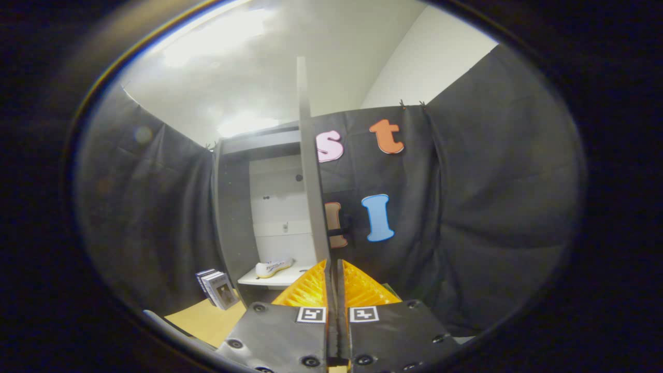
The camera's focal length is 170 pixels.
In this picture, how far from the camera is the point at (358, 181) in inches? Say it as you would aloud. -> Thirty-nine inches.
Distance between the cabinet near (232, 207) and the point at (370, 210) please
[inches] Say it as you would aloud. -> Twenty-eight inches.
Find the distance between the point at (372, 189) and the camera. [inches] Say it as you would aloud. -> Thirty-eight inches.
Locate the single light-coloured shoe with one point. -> (273, 267)
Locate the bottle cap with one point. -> Not in the image.
